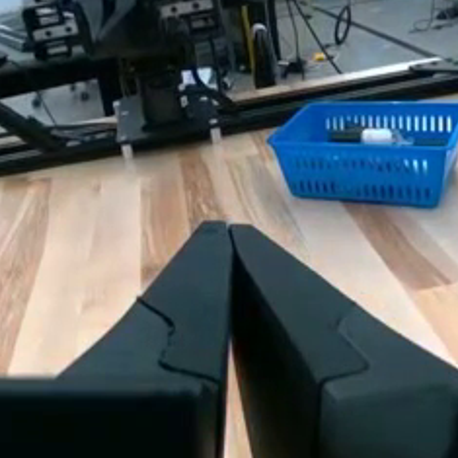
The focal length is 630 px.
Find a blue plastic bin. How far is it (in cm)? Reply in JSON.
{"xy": [334, 170], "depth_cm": 52.8}
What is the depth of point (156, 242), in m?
0.54
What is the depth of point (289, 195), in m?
0.57
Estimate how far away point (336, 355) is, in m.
0.06
